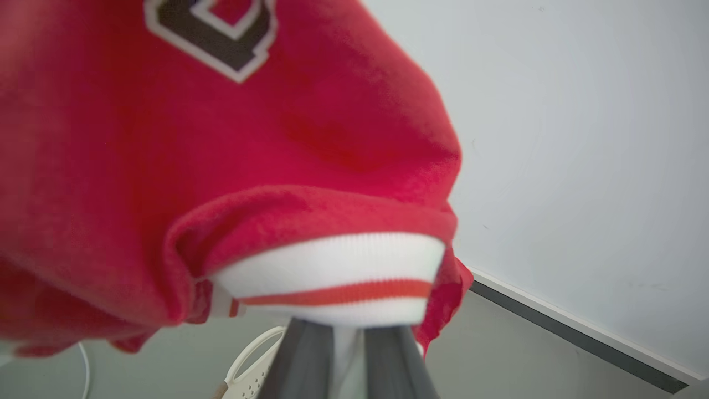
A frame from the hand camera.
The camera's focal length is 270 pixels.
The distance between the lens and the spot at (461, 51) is 0.508 meters.
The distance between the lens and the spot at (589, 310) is 0.553 meters.
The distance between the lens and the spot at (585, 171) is 0.460 meters.
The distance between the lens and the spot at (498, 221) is 0.609 meters.
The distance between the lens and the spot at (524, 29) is 0.431 meters.
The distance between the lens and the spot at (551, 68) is 0.430 meters.
